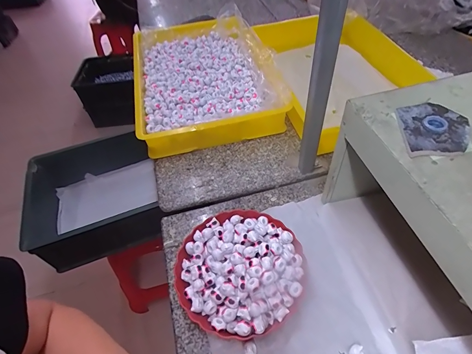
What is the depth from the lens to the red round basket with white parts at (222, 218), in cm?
56.8
